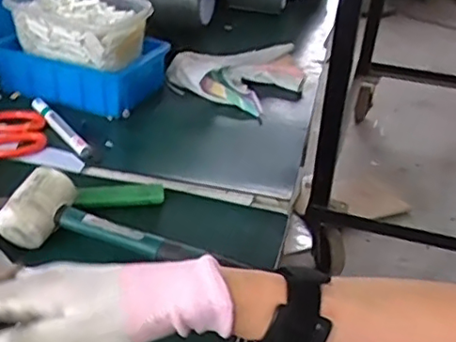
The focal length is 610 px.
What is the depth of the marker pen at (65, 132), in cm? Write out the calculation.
Edge pixels: (33, 99), (89, 155)
Real size parallel to the image plane: about 9.4 cm
Apparent size = sqrt((89 - 33)^2 + (155 - 99)^2) = 79 px
Distance from the camera = focal length * real size / apparent size = 610 * 9.4 / 79 = 72.6 cm
